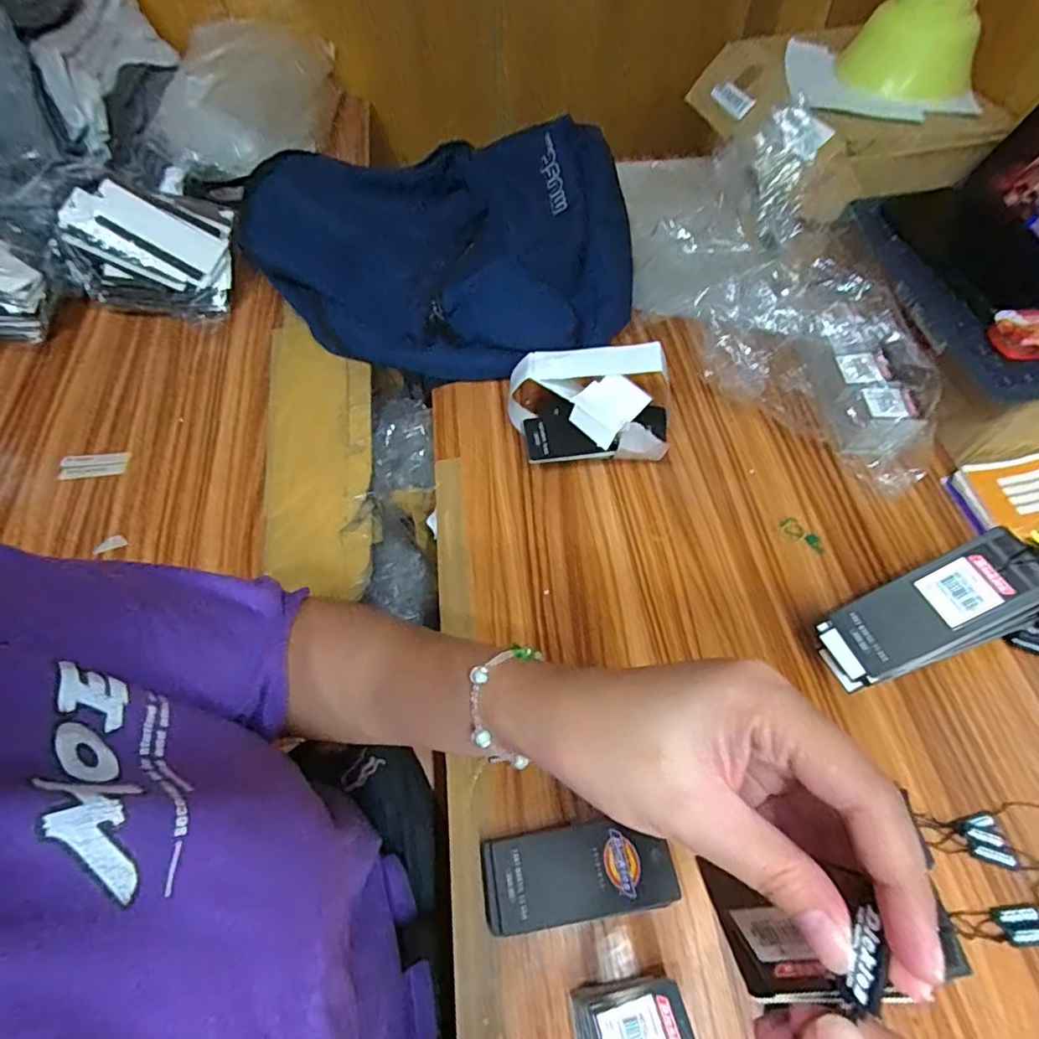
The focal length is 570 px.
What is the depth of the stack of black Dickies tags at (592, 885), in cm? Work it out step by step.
Edges: (484, 891), (671, 854)
True span ≈ 12.0 cm
Span in pixels = sqrt((671 - 484)^2 + (891 - 854)^2) = 191 px
Distance from the camera = focal length * true span / span in pixels = 570 * 12.0 / 191 = 35.8 cm
